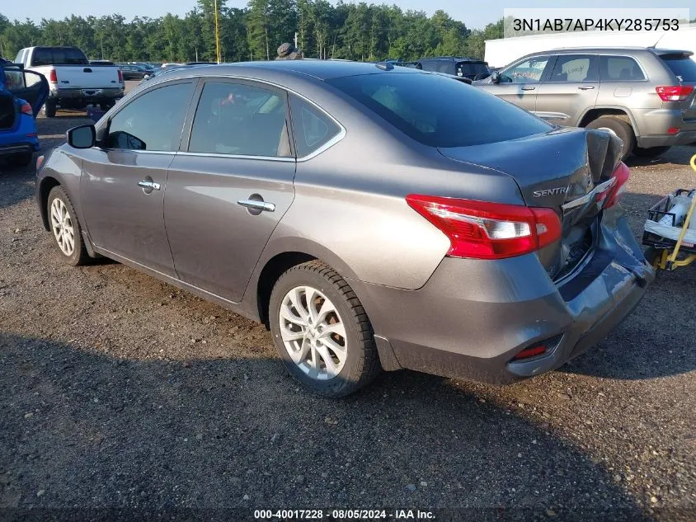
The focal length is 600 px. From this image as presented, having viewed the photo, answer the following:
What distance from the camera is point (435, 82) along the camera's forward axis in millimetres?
3619

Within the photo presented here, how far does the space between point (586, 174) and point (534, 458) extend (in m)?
1.33

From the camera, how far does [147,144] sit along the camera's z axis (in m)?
4.01

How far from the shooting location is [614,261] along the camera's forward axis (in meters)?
3.12

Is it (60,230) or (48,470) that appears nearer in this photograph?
(48,470)

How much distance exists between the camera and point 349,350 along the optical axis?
9.58ft

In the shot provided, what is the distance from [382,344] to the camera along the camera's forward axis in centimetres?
280

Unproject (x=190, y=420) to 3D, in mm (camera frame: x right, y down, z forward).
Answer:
(-779, 794, 2975)

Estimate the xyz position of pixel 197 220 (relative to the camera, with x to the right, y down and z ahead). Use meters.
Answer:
(-0.88, -0.23, 3.49)

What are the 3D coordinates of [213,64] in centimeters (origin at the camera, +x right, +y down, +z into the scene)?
(-89, -130, 397)

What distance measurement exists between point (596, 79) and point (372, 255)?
812 centimetres

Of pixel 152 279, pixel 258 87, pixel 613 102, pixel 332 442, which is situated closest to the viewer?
pixel 332 442

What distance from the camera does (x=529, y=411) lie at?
118 inches

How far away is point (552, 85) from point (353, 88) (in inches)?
302

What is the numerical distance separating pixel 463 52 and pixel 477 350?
74672 mm

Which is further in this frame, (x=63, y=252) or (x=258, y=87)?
(x=63, y=252)

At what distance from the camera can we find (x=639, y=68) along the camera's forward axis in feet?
29.3

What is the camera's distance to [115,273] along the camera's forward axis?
4994mm

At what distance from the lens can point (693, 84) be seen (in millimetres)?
8747

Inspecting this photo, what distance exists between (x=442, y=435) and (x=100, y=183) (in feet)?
9.79

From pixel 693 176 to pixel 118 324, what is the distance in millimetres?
8008

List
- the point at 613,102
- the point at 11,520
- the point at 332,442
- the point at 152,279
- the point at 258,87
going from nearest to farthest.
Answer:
the point at 11,520 < the point at 332,442 < the point at 258,87 < the point at 152,279 < the point at 613,102
